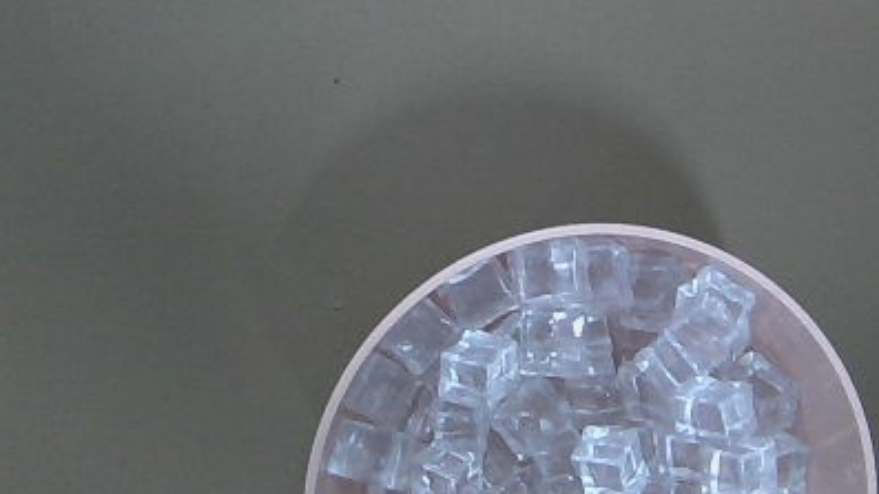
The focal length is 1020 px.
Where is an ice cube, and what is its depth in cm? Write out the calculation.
Position in the image: (609, 464)
Opposite edges: (576, 466), (645, 466)
Size in the image = 645 - 576 = 69 px
Actual size ≈ 2.6 cm
Distance from the camera = focal length * actual size / size in the image = 1020 * 2.6 / 69 = 38.4 cm
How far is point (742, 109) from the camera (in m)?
0.438
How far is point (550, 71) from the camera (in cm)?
43.0
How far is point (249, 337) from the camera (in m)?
0.428
